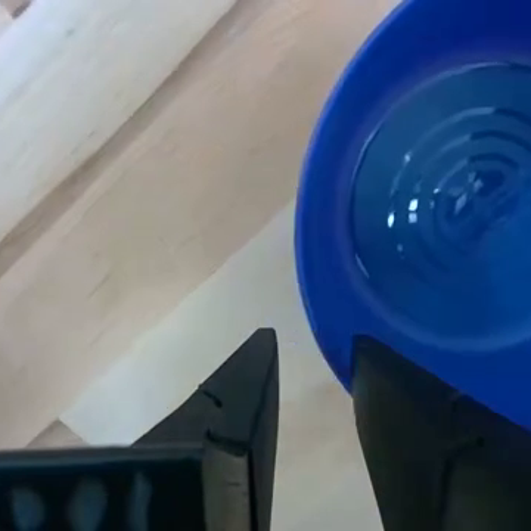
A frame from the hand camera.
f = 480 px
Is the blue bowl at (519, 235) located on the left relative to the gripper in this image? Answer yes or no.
No.
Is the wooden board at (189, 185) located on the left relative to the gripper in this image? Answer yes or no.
Yes.
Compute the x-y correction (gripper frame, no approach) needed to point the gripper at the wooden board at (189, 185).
36 mm to the left, 30 mm up.
